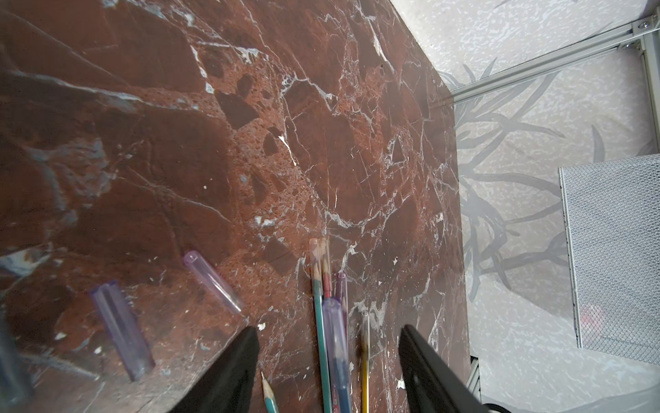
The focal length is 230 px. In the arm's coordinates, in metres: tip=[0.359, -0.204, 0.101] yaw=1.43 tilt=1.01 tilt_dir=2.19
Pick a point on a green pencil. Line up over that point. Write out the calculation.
Green pencil: pixel (317, 283)
Spot straight below the gripper: (227, 302)
Gap right in the image: about 0.077 m
Gap up in the image: about 0.003 m
Image right, in the arm's axes = (cos(yaw), sin(yaw)) = (cos(1.43), sin(1.43)) = (0.140, 0.990)
Image up, in the arm's axes = (-sin(yaw), cos(yaw)) = (-0.990, 0.140)
Move = gap right * image right + gap up * image up = 0.077 * (0.140, 0.990) + 0.003 * (-0.990, 0.140) = (0.008, 0.077) m
Goal = tip + move = (0.359, -0.204) + (0.008, 0.077) = (0.367, -0.127) m
Distance to move = sqrt(0.008^2 + 0.077^2) = 0.077 m
Lined up already (within 0.02 m)? 0.077 >= 0.02, so no
